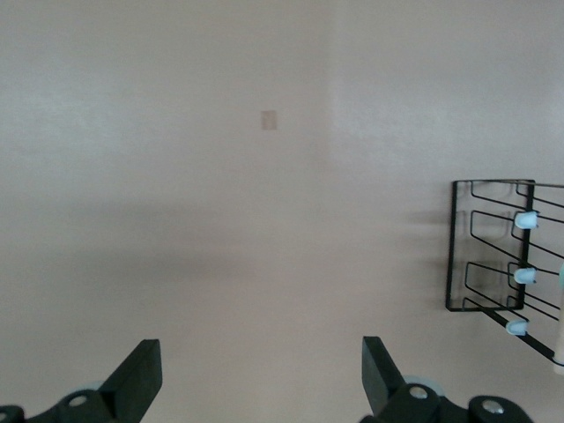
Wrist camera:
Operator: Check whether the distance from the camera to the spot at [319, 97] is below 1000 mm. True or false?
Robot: True
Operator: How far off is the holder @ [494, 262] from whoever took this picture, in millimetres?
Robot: 582 mm
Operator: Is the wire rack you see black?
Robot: Yes, it's black.
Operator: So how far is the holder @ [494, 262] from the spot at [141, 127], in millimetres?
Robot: 629 mm
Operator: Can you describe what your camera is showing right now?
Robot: Two dark gripper fingers reach in from the bottom edge over a plain pale surface, with a black wire rack that has pale blue-white tips at the right and a small beige square near the top.
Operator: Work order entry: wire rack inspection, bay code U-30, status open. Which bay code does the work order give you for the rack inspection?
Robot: U-30
